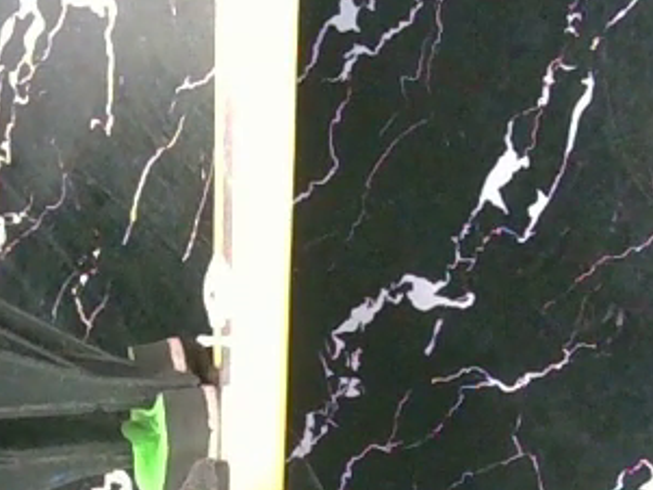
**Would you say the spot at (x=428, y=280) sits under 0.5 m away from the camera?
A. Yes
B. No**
A

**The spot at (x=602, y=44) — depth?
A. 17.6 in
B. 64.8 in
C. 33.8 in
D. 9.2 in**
D

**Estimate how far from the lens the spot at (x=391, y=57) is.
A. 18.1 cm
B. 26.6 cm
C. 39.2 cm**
B

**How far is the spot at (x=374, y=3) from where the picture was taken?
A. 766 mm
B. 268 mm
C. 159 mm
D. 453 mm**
B

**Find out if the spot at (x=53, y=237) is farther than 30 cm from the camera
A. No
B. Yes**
B

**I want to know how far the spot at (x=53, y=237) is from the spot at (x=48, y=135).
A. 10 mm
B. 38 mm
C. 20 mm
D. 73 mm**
B

